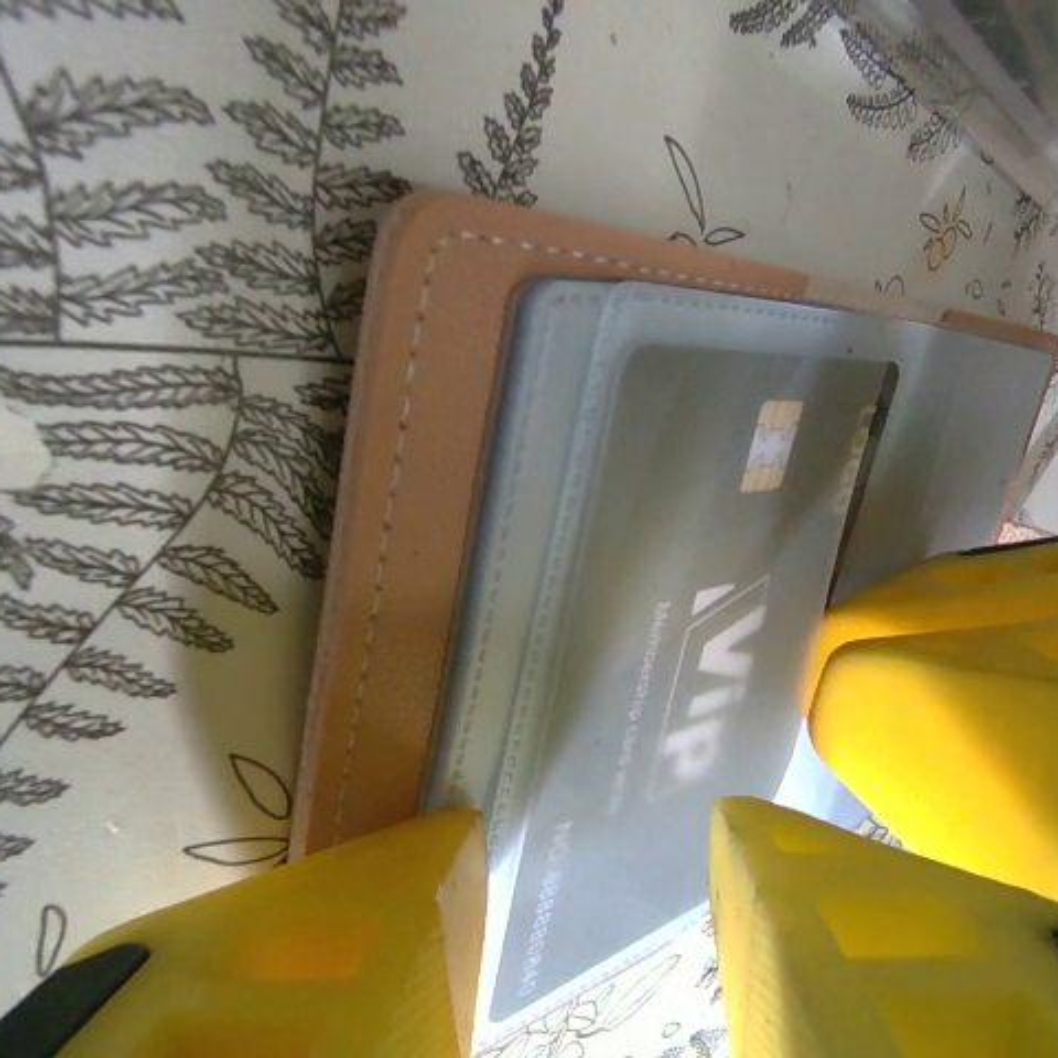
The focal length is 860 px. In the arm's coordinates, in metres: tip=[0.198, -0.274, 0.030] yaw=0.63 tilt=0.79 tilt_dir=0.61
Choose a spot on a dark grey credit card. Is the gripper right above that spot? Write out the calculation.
Dark grey credit card: at (732, 450)
Going straight down, the gripper lands at: (548, 809)
Error right in the picture ≈ 0.029 m
Error up in the picture ≈ 0.036 m
Picture right, in the arm's axes = (cos(yaw), sin(yaw)) = (cos(0.63), sin(0.63)) = (0.808, 0.589)
Picture up, in the arm's axes = (-sin(yaw), cos(yaw)) = (-0.589, 0.808)
Move = error right · picture right + error up · picture up = 0.029 · (0.808, 0.589) + 0.036 · (-0.589, 0.808) = (0.002, 0.046) m
New position = tip + move = (0.198, -0.274) + (0.002, 0.046) = (0.200, -0.228) m
Length of the move = √(0.002² + 0.046²) = 0.046 m
Lined up (within 0.02 m)? 0.046 ≥ 0.02, so no
